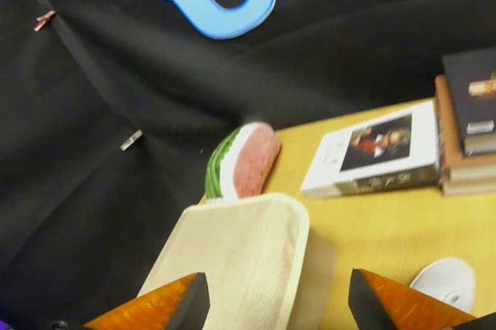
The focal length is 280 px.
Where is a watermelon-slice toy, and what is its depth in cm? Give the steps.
Pixel: (243, 160)
Opposite edges: (213, 151), (268, 175)
Span in the image = √((268 - 213)² + (175 - 151)²) = 60 px
Actual span ≈ 15.2 cm
Distance from the camera = focal length × actual span / span in the image = 280 × 15.2 / 60 = 70.9 cm
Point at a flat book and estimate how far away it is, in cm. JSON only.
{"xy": [377, 152], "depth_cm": 51.8}
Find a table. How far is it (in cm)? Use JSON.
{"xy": [481, 228], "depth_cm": 34.0}
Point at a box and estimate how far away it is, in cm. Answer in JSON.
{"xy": [238, 284], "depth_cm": 27.9}
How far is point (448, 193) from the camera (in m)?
0.419
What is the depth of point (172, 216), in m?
1.211
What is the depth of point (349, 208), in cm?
52.9
